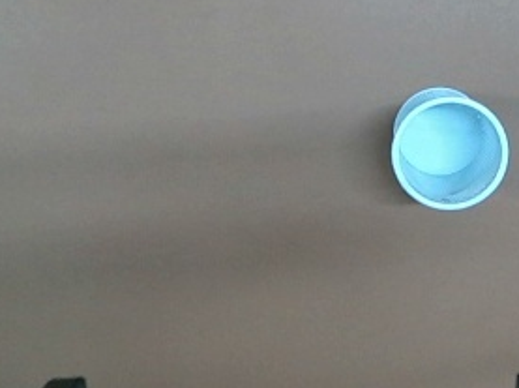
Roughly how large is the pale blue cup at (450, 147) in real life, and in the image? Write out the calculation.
Real size ~ 9.4 cm
Edge pixels: (442, 208), (458, 91)
Apparent size = sqrt((458 - 442)**2 + (208 - 91)**2) = 118 px
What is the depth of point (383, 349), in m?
0.68
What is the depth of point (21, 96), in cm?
67.0
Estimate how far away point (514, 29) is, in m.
0.64
